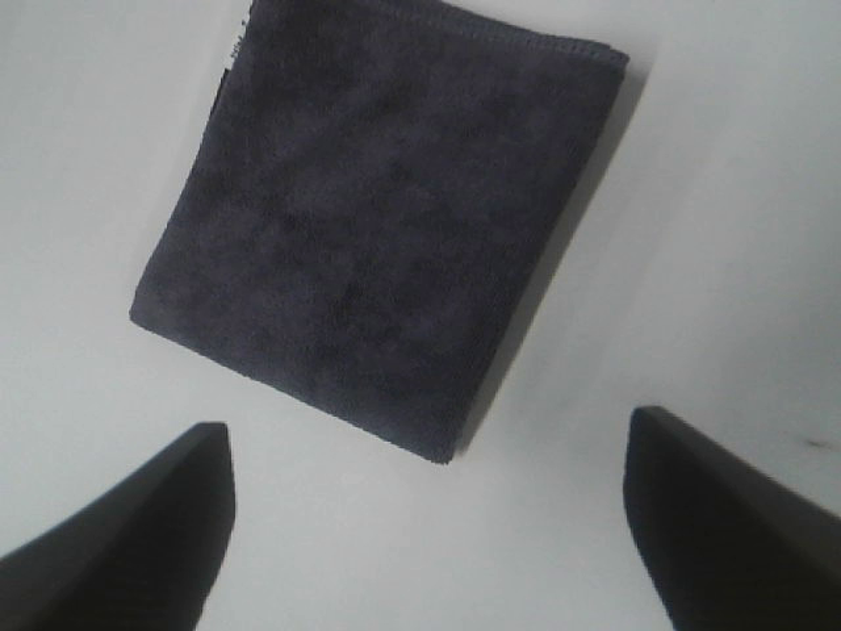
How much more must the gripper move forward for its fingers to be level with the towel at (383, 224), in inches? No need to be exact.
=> 5 in.
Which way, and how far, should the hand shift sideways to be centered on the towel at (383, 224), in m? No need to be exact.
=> 0.01 m left.
